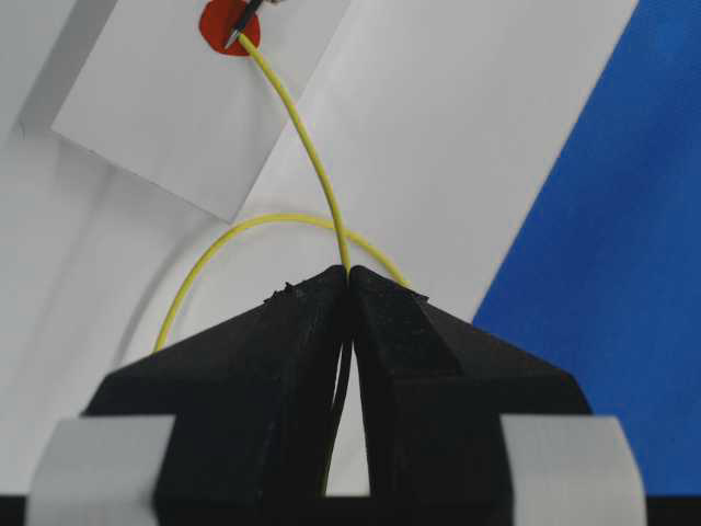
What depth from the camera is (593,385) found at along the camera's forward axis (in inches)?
10.08

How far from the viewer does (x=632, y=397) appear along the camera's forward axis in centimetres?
25.9

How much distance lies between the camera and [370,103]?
0.726 ft

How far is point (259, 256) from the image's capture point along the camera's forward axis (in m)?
0.218

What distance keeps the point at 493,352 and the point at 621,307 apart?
0.606ft

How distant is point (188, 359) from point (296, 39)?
0.131 meters

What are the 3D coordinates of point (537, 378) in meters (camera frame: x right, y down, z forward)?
(0.022, 0.013, 0.076)

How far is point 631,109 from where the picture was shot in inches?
9.67

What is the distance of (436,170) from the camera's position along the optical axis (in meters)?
0.229

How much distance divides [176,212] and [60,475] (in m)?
0.151

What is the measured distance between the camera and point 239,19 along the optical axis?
0.186 m

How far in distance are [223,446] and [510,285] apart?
0.193 meters

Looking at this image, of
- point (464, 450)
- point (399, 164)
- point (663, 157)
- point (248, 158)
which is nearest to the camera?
point (464, 450)

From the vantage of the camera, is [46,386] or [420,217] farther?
[420,217]

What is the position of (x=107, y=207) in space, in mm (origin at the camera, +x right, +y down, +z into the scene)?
(-68, -15, 205)

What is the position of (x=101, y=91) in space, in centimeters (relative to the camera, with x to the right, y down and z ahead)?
(-6.3, -4.4, 18.5)

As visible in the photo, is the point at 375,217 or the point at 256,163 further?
the point at 375,217

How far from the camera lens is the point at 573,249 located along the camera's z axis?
24.8 centimetres

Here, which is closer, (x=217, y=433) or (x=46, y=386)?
(x=217, y=433)

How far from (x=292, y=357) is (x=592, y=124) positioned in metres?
0.192

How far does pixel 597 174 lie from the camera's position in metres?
0.246

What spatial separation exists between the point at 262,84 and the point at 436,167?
0.218 feet

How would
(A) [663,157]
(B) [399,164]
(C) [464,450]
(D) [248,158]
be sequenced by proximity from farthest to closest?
(A) [663,157]
(B) [399,164]
(D) [248,158]
(C) [464,450]
